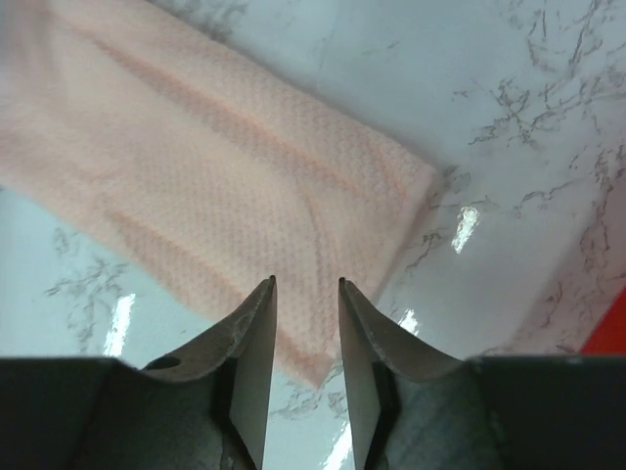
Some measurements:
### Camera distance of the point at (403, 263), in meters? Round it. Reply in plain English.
In camera coordinates, the point at (403, 263) has a depth of 0.19 m.

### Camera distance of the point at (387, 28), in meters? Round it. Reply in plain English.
In camera coordinates, the point at (387, 28) has a depth of 0.17 m.

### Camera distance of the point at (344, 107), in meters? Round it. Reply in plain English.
In camera coordinates, the point at (344, 107) has a depth of 0.19 m.

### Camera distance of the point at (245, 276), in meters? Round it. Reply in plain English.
In camera coordinates, the point at (245, 276) has a depth of 0.22 m.

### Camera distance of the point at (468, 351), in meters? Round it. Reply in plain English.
In camera coordinates, the point at (468, 351) has a depth of 0.19 m.

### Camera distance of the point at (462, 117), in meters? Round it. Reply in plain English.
In camera coordinates, the point at (462, 117) has a depth of 0.17 m.

